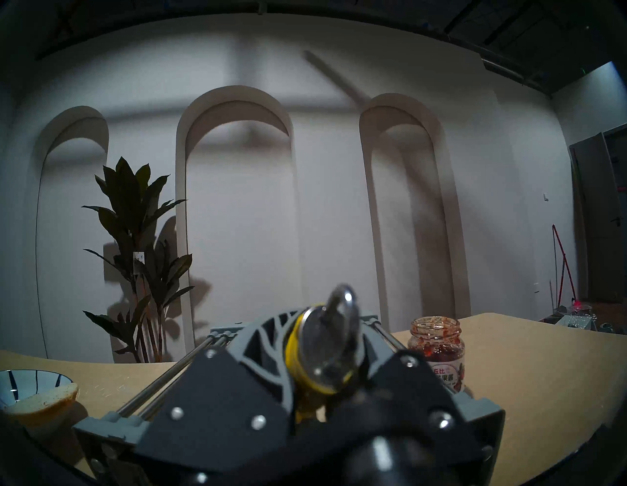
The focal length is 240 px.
Q: Measured from the camera, is the spot at pixel [333, 7] farther than the spot at pixel [122, 204]?
A: yes
Q: What depth would a depth sensor at the camera report for the spot at pixel [522, 239]?
A: 1.9 m
Q: What is the true 3D distance from the spot at pixel [333, 7] to the spot at pixel [522, 239]?
A: 2.7 m
Q: Determine the distance from the spot at pixel [431, 154] to the spot at pixel [138, 150].
A: 2.3 m
Q: Between the spot at pixel [138, 150] and the spot at pixel [381, 248], how much farther out is the latter?
A: 0.5 m
Q: The spot at pixel [381, 248] is how far from the spot at pixel [429, 233]?
A: 0.5 m
